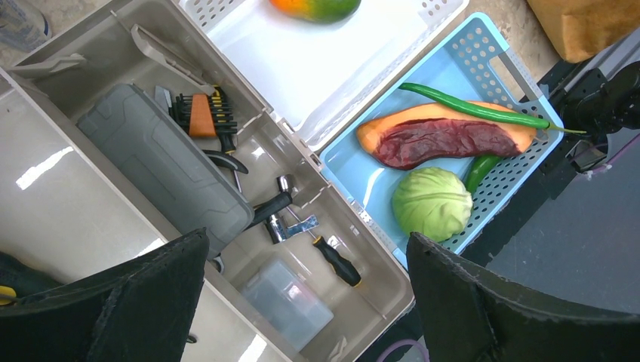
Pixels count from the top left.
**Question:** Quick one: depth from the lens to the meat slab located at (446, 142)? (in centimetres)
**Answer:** It's roughly 45.3 centimetres from the lens.

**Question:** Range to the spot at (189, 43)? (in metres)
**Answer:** Approximately 0.349 metres.

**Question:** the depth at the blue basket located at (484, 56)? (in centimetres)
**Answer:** I'd say 44.5 centimetres.

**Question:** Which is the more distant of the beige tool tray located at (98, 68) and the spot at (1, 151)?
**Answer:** The beige tool tray located at (98, 68) is deeper.

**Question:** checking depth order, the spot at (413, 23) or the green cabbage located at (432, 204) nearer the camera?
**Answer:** That's the green cabbage located at (432, 204).

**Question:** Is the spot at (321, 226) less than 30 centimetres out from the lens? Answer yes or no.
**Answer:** no

